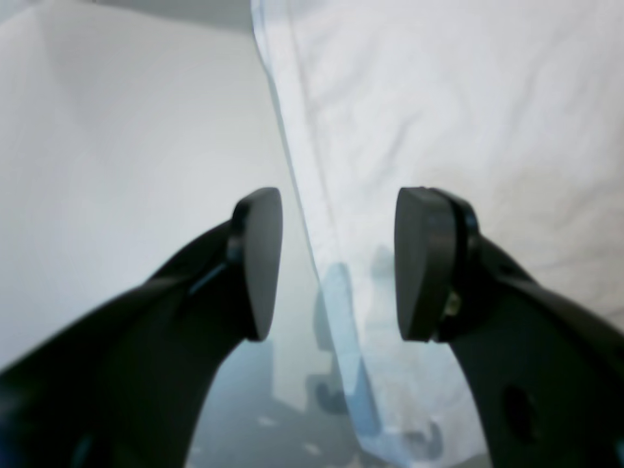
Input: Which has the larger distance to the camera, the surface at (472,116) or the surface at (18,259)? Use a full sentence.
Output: In terms of distance to the camera, between the surface at (472,116) and the surface at (18,259) the larger belongs to the surface at (18,259).
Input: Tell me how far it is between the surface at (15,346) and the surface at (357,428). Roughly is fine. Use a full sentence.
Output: In the real scene, the surface at (15,346) and the surface at (357,428) are separated by 9 in, point to point.
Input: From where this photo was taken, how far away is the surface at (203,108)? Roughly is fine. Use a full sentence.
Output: The surface at (203,108) sits 10 in from the camera.
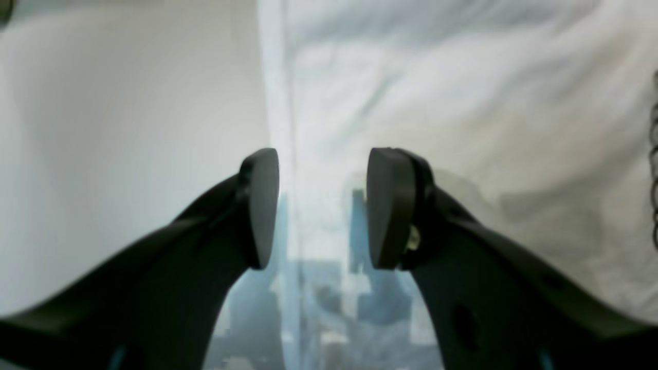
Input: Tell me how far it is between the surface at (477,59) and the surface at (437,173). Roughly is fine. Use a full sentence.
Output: In the real scene, the surface at (477,59) and the surface at (437,173) are separated by 3 in, point to point.
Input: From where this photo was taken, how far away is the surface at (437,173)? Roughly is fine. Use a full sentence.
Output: The surface at (437,173) sits 6 in from the camera.
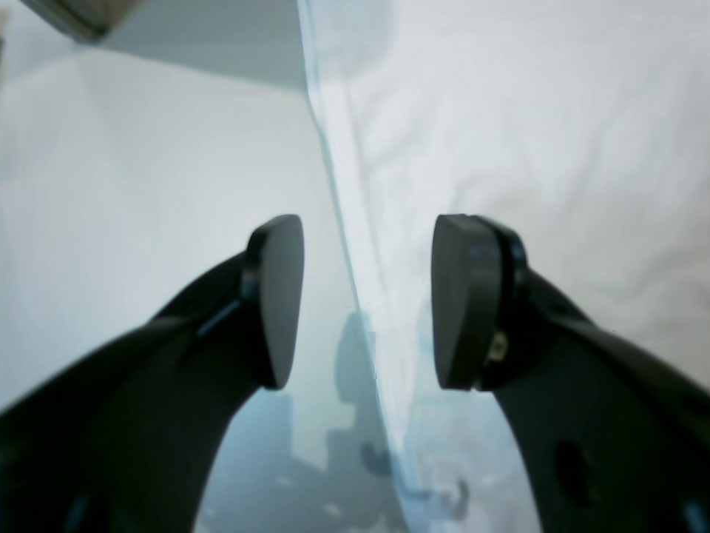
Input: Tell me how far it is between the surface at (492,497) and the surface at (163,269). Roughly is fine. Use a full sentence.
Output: In the real scene, the surface at (492,497) and the surface at (163,269) are separated by 9 in, point to point.
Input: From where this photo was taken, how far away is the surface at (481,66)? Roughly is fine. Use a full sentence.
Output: The surface at (481,66) sits 9 in from the camera.
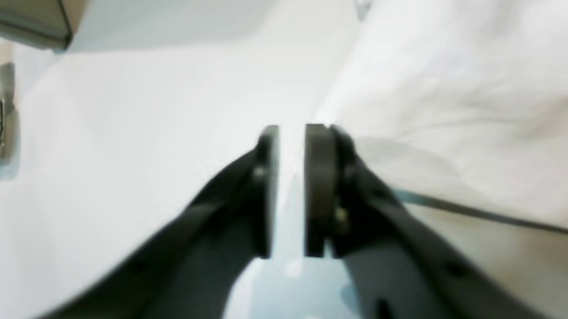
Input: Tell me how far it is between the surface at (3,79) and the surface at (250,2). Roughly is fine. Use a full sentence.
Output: In the real scene, the surface at (3,79) and the surface at (250,2) are separated by 10 in, point to point.
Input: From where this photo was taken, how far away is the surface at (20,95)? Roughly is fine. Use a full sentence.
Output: The surface at (20,95) sits 11 in from the camera.
